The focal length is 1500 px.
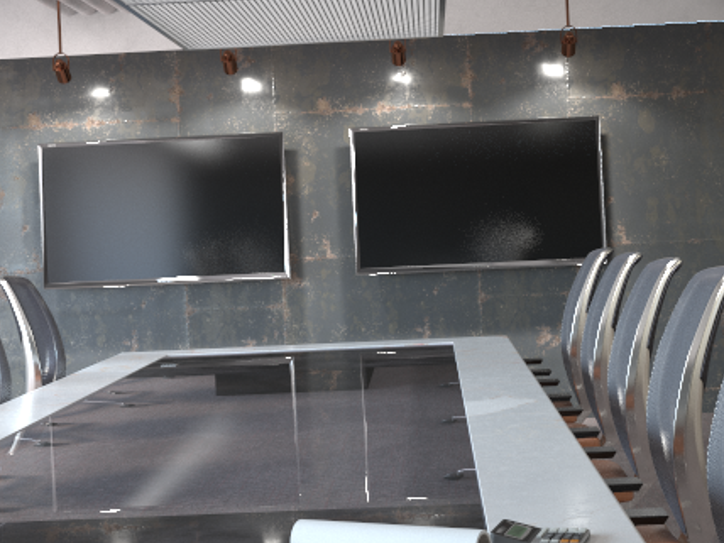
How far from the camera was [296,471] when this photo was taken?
3.61 m

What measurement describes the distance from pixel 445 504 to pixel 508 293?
6781 mm

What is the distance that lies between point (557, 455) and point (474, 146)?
6183mm

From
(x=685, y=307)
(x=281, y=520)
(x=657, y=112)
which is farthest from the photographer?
(x=657, y=112)

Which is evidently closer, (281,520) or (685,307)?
(281,520)

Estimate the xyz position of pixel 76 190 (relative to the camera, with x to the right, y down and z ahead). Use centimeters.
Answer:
(-186, -53, 980)

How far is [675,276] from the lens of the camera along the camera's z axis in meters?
9.77

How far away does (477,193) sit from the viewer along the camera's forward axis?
968 centimetres

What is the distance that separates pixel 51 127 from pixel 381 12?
3.65 metres

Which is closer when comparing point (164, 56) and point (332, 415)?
point (332, 415)

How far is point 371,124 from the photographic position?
32.2 ft

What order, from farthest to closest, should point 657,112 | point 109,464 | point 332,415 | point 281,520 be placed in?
point 657,112 > point 332,415 > point 109,464 > point 281,520

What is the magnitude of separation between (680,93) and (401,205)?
1961mm

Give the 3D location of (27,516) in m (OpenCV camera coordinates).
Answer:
(-0.70, 0.51, 3.19)

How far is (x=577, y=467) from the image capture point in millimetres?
3441

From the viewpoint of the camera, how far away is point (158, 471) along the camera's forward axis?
371cm

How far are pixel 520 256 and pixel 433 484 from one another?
643cm

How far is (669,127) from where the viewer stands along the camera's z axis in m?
9.74

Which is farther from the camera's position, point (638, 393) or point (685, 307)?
point (638, 393)

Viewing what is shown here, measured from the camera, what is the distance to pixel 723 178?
31.9ft

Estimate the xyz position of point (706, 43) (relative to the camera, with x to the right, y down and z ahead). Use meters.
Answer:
(2.24, -1.49, 9.70)

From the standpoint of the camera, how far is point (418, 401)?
4.87 m

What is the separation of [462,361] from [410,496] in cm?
296
